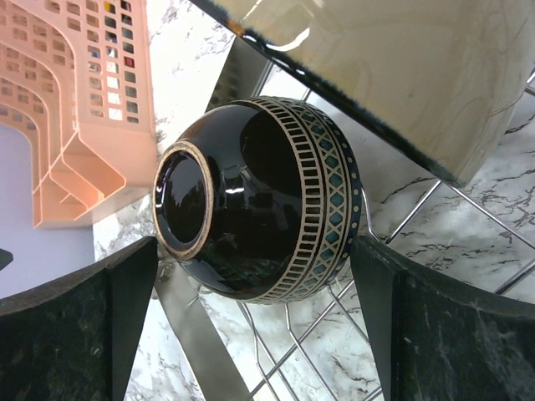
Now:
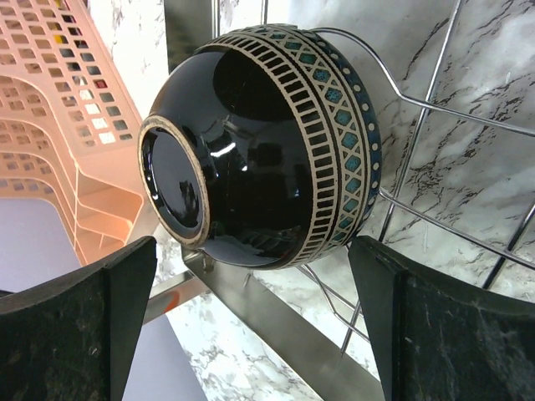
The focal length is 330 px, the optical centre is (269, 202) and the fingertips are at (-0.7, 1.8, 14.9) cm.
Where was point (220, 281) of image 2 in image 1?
[170, 293]
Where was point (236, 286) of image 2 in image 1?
[183, 303]
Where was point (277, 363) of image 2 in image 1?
[186, 377]
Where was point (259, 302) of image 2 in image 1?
[195, 321]
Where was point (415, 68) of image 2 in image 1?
[392, 199]
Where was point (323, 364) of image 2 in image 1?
[230, 398]
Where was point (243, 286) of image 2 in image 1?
[189, 305]
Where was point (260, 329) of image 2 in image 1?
[187, 346]
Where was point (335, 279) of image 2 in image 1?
[268, 328]
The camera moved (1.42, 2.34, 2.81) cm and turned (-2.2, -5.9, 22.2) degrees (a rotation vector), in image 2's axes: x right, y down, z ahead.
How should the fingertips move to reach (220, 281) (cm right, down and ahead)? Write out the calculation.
Same point in image 1: (170, 293)
Lens distortion: small
With the camera's turn undone = (170, 293) rotated by (2.2, 5.9, -22.2) degrees = (244, 301)
Disparity in x = 244 - 220 = 24 px
Pixels from centre = 244 - 269 = -25 px
Depth = (focal length * move right - pixels from centre * move ahead) / disparity = (330 * 1.42 - (-25) * 2.81) / 24 = (468.6 - (-70.25)) / 24 = 538.85 / 24 = 22.5 cm
Right of the camera = (x - centre x) * depth / focal length = (220 - 269) * 22.5 / 330 = -3.3 cm
Down from the camera = (y - centre y) * depth / focal length = (281 - 202) * 22.5 / 330 = 5.4 cm
From the fingertips = (right, down, depth) - fingertips = (-3.3, 5.4, 22.5) - (-0.7, 1.8, 14.9) = (-2.6, 3.6, 7.6) cm
If I closed now, would that point be between the fingertips? no
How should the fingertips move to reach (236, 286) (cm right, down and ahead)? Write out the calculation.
Same point in image 1: (183, 303)
Lens distortion: small
With the camera's turn undone = (183, 303) rotated by (2.2, 5.9, -22.2) degrees = (259, 306)
Disparity in x = 259 - 236 = 23 px
Pixels from centre = 259 - 269 = -10 px
Depth = (focal length * move right - pixels from centre * move ahead) / disparity = (330 * 1.42 - (-10) * 2.81) / 23 = (468.6 - (-28.1)) / 23 = 496.7 / 23 = 21.6 cm
Right of the camera = (x - centre x) * depth / focal length = (236 - 269) * 21.6 / 330 = -2.2 cm
Down from the camera = (y - centre y) * depth / focal length = (286 - 202) * 21.6 / 330 = 5.5 cm
From the fingertips = (right, down, depth) - fingertips = (-2.2, 5.5, 21.6) - (-0.7, 1.8, 14.9) = (-1.5, 3.7, 6.7) cm
If I closed now, would that point be between the fingertips? no
